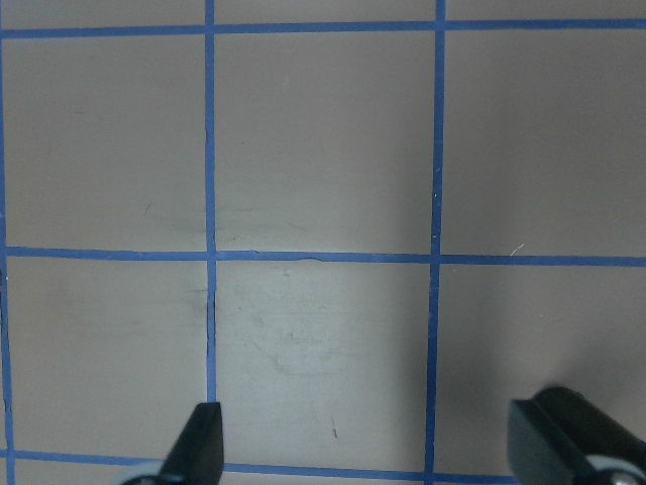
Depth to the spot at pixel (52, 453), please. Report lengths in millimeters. Close to 538 mm.
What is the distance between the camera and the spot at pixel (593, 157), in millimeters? About 474 mm.
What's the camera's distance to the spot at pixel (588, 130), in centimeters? Its depth is about 47.3 cm.
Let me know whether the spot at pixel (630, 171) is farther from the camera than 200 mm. Yes
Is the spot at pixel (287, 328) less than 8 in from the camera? No
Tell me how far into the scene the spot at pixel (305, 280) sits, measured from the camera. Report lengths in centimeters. I'd say 50.3 cm.
